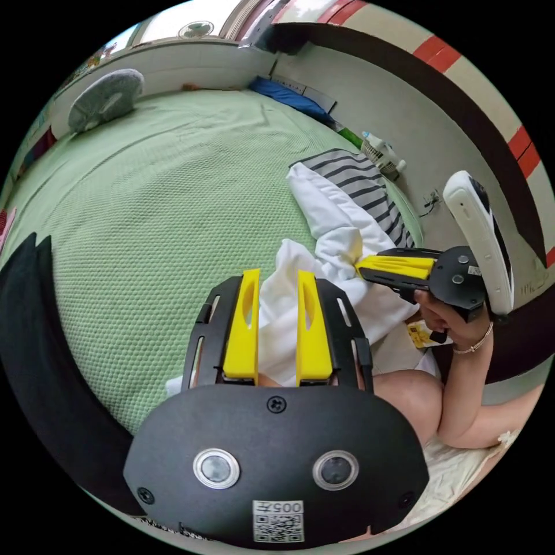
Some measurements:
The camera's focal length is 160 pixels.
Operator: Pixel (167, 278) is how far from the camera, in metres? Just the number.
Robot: 0.186
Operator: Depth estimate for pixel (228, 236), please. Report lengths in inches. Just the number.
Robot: 9.4
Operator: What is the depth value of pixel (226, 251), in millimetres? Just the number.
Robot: 230
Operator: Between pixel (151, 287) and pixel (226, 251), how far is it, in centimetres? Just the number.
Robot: 11.8
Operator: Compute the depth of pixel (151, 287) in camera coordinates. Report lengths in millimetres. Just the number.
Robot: 174
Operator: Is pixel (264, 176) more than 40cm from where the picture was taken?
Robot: no
